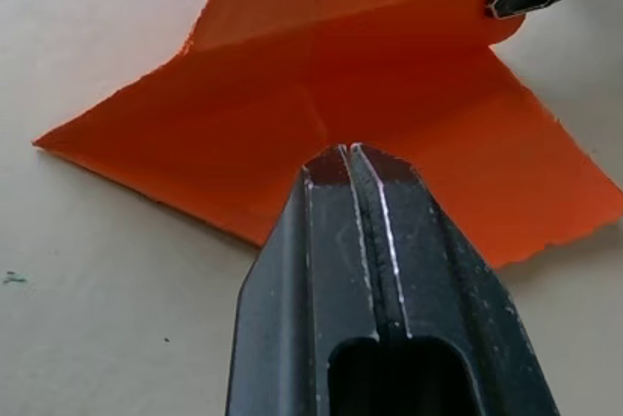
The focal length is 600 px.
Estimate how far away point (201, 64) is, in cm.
13.8
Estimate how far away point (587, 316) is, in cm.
15.6
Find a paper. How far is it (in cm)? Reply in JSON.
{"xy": [344, 31], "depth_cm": 15.2}
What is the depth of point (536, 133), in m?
0.177
